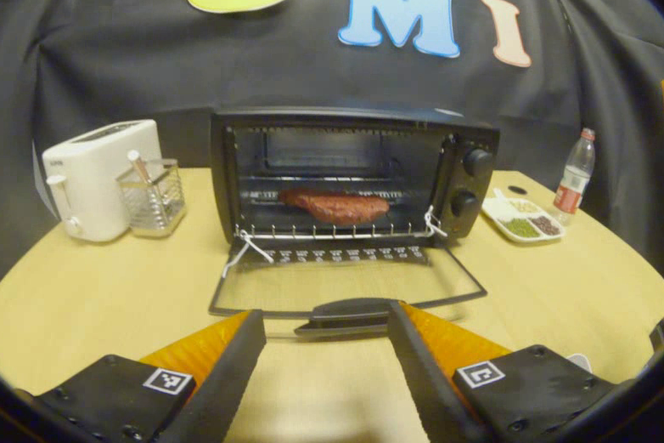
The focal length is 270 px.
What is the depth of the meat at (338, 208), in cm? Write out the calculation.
Physical span ≈ 13.5 cm
Edges: (285, 204), (385, 213)
Span in the image = √((385 - 285)² + (213 - 204)²) = 100 px
Distance from the camera = focal length · physical span / span in the image = 270 · 13.5 / 100 = 36.5 cm
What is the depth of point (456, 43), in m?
0.61
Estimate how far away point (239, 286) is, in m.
0.31
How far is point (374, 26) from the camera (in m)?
0.59
